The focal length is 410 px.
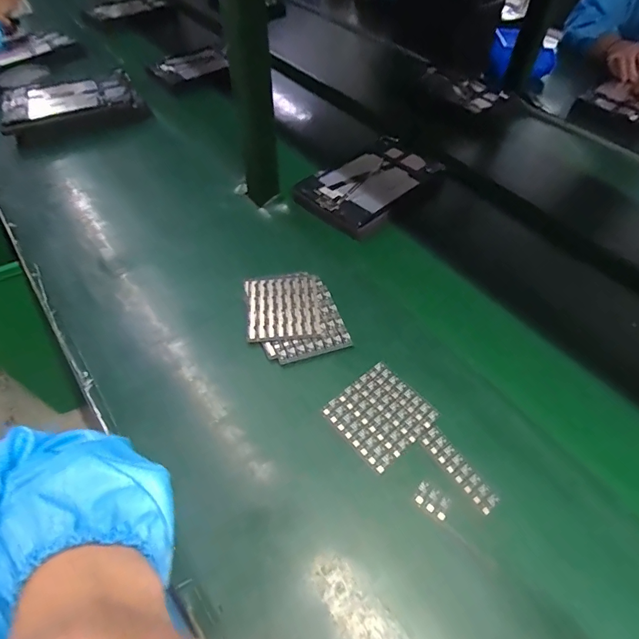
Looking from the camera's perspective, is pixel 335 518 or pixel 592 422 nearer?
pixel 335 518

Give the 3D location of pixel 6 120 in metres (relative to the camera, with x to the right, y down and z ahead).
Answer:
(-0.672, -0.427, 0.873)

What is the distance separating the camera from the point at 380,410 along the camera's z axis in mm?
464

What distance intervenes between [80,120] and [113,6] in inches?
33.47

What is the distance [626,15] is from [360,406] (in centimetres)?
121.0

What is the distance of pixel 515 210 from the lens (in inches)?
34.91

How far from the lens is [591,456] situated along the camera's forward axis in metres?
0.452

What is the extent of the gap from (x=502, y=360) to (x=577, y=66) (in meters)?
0.988

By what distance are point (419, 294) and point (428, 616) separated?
0.372 meters

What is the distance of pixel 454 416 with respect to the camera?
483mm

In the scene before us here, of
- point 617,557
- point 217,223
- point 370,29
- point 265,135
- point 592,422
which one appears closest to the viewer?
point 617,557

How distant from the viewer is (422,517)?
15.63 inches

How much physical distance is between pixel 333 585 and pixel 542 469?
25.7 centimetres

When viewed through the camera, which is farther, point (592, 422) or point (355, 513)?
point (592, 422)

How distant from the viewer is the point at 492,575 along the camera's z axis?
378 mm

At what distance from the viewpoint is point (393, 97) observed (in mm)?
1309

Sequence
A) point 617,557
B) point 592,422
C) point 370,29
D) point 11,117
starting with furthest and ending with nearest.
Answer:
1. point 370,29
2. point 11,117
3. point 592,422
4. point 617,557

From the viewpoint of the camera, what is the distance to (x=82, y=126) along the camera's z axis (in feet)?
2.924

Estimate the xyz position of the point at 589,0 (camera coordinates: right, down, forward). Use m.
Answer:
(0.675, -0.797, 1.013)

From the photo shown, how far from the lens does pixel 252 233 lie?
2.238ft

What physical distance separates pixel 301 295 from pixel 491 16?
3.200 feet

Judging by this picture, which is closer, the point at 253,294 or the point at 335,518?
the point at 335,518

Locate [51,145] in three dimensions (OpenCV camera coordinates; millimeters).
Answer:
(-580, -376, 878)
